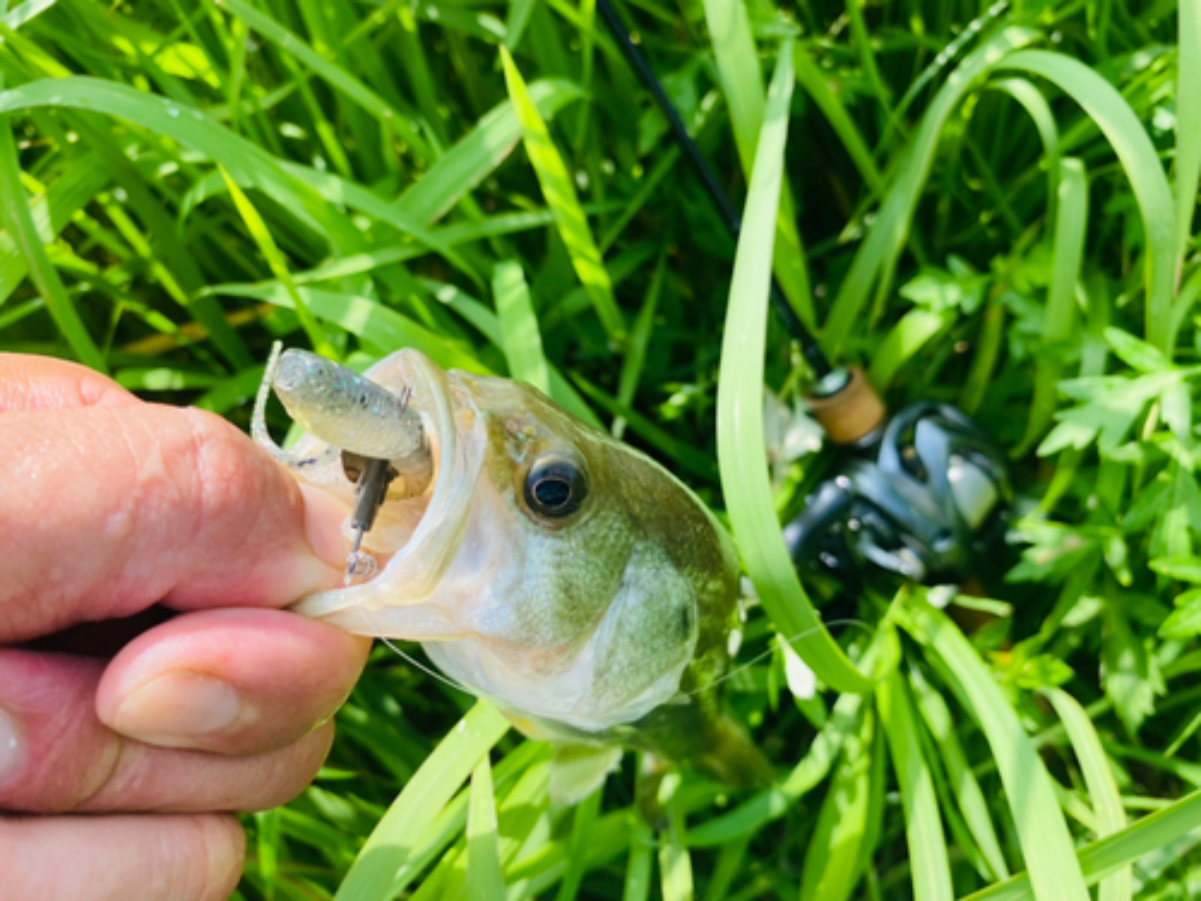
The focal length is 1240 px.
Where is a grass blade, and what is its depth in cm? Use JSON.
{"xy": [753, 409], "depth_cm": 36.4}
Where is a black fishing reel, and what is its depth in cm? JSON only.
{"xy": [909, 503], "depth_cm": 46.9}
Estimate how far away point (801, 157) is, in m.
0.591
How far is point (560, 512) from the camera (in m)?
0.336
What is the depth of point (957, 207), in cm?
58.5
